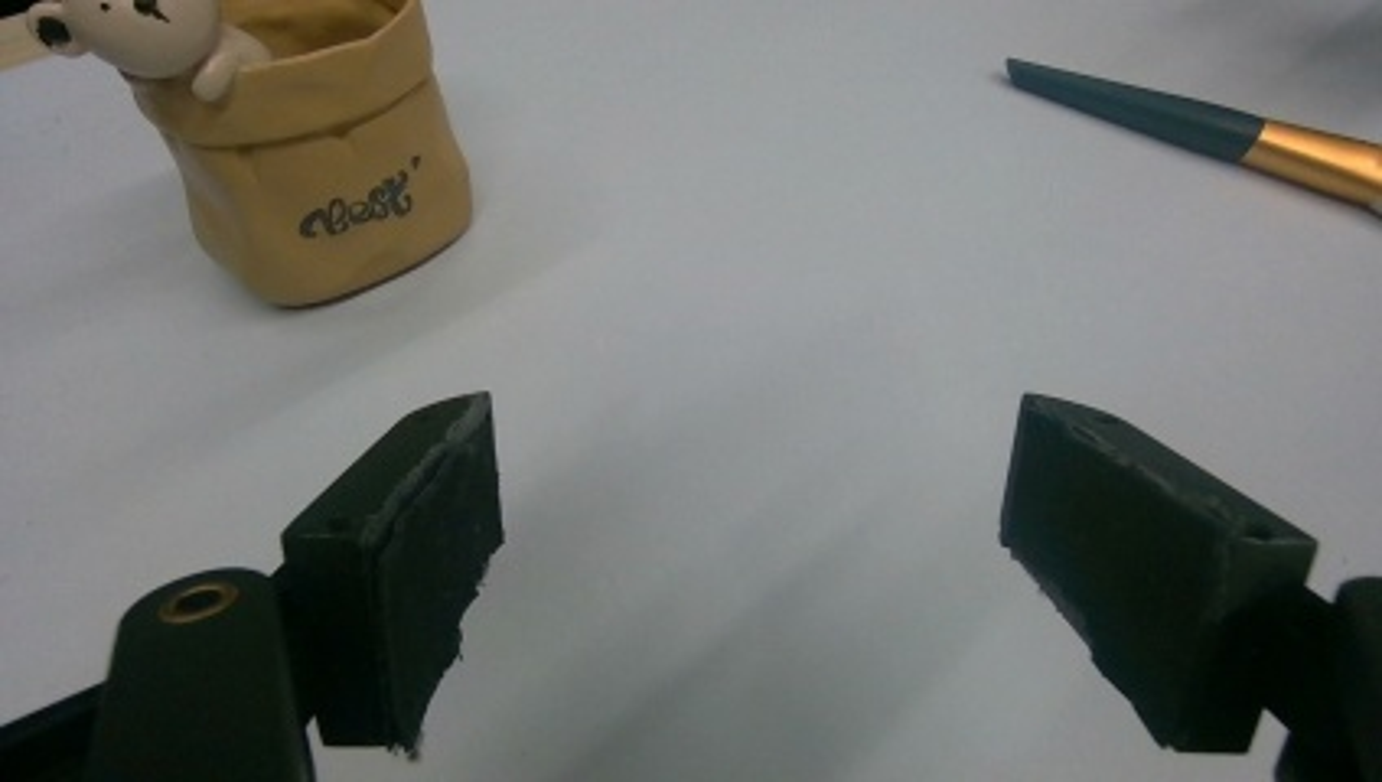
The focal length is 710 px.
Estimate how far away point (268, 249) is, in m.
0.201
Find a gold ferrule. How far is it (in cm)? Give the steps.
Position in the image: (1328, 161)
Endpoints: (1311, 186), (1326, 136)
Size in the image = √((1326 − 1311)² + (186 − 136)²) = 52 px
Actual size ≈ 1.8 cm
Distance = focal length × actual size ÷ size in the image = 710 × 1.8 ÷ 52 = 24.6 cm
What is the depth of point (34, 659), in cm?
16.5
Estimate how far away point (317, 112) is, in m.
0.180
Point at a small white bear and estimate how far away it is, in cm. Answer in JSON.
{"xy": [161, 40], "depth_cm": 15.0}
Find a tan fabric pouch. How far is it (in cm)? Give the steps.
Position in the image: (317, 158)
Endpoints: (186, 188), (437, 88)
Size in the image = √((437 − 186)² + (188 − 88)²) = 270 px
Actual size ≈ 7.3 cm
Distance = focal length × actual size ÷ size in the image = 710 × 7.3 ÷ 270 = 19.2 cm
